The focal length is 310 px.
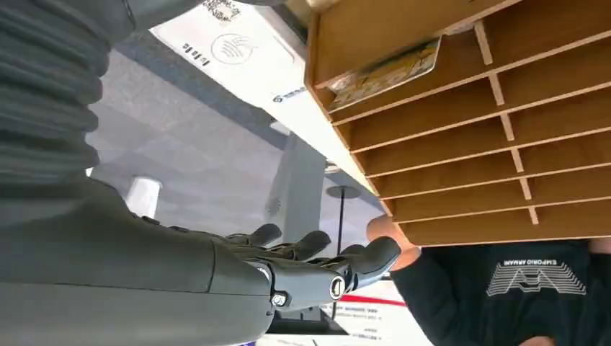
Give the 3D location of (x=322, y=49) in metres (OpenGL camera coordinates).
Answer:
(0.011, 0.087, -0.215)

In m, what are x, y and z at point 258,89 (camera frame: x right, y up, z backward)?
(-0.042, 0.075, -0.275)

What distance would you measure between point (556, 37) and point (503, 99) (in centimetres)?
3.5

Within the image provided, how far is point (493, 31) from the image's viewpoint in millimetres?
168

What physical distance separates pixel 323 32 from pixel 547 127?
153 millimetres

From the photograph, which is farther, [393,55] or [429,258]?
[429,258]

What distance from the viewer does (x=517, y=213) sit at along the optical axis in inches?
9.15

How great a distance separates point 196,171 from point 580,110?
8.269 feet

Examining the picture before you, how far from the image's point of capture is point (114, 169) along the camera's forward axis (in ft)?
8.520

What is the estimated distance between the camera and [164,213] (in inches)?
146.55

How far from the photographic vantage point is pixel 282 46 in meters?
0.227

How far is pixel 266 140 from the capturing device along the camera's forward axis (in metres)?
1.917

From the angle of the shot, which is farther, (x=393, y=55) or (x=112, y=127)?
(x=112, y=127)

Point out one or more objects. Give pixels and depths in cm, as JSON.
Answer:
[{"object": "yellowish card", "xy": [385, 72], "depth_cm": 17.4}]

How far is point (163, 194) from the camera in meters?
3.096

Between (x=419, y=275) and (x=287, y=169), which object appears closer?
(x=419, y=275)

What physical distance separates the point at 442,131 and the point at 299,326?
1.127 meters

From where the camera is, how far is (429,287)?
2.288 feet
